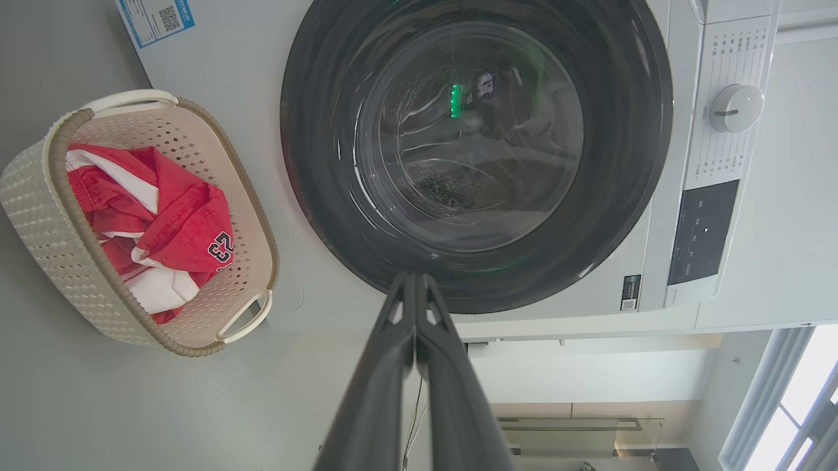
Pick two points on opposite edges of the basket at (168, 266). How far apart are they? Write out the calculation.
Physical span ≈ 29.5 cm
Edges: (78, 110), (217, 351)
Span in the image = √((217 − 78)² + (351 − 110)²) = 278 px
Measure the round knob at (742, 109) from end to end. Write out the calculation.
Physical span ≈ 5.6 cm
Edges: (711, 104), (760, 112)
Span in the image = √((760 − 711)² + (112 − 104)²) = 50 px
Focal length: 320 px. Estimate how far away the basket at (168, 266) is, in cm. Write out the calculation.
Depth = focal length × physical span / span in the image = 320 × 29.5 / 278 = 34.0 cm
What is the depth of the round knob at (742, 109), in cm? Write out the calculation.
Depth = focal length × physical span / span in the image = 320 × 5.6 / 50 = 35.8 cm
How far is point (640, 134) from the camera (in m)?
0.359
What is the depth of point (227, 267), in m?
0.515
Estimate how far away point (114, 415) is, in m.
0.395
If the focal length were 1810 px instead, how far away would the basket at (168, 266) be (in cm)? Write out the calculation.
Depth = focal length × physical span / span in the image = 1810 × 29.5 / 278 = 192.1 cm
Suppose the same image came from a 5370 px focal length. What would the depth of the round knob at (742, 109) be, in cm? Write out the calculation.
Depth = focal length × physical span / span in the image = 5370 × 5.6 / 50 = 601.4 cm
